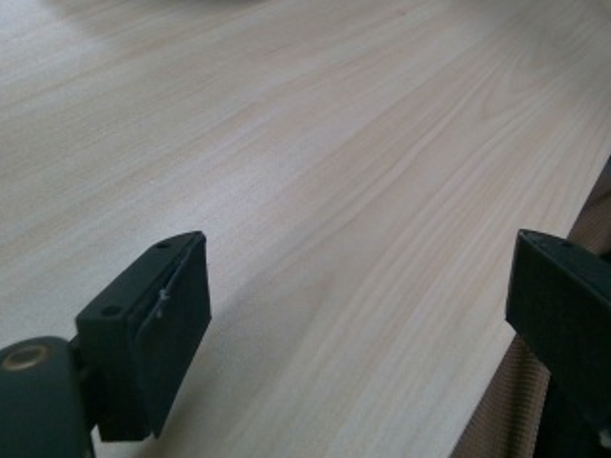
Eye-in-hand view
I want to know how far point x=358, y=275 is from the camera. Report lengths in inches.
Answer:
Judging by eye, point x=358, y=275 is 6.2 inches from the camera.
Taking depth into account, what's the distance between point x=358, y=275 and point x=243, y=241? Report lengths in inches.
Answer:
Point x=358, y=275 and point x=243, y=241 sit about 1.8 inches from each other.
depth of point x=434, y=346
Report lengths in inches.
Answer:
The depth of point x=434, y=346 is 6.1 inches.
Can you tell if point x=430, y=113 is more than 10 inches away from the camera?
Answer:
No.
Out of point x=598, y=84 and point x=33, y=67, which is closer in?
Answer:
Of point x=598, y=84 and point x=33, y=67, the one in front from the camera's view is point x=33, y=67.
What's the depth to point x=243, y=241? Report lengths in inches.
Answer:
The camera depth at point x=243, y=241 is 5.9 inches.
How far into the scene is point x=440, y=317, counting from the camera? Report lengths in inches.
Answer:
The estimated depth of point x=440, y=317 from the camera is 6.3 inches.
